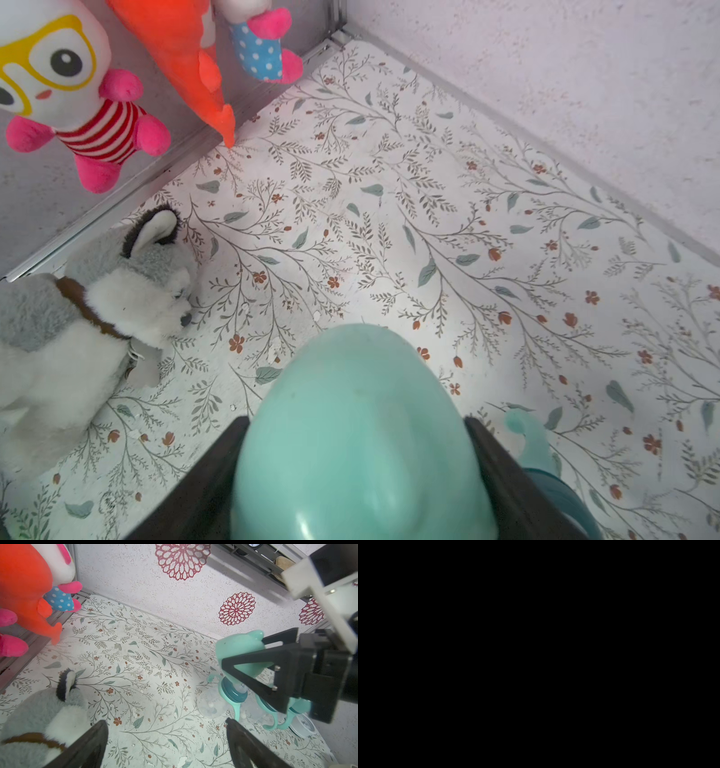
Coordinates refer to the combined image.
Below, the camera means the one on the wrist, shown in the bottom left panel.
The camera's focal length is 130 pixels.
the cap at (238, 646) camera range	17.4 cm.
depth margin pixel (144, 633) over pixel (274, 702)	36.7 cm.
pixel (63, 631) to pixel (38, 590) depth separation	11.8 cm.
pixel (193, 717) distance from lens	36.8 cm.
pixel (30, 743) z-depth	16.1 cm.
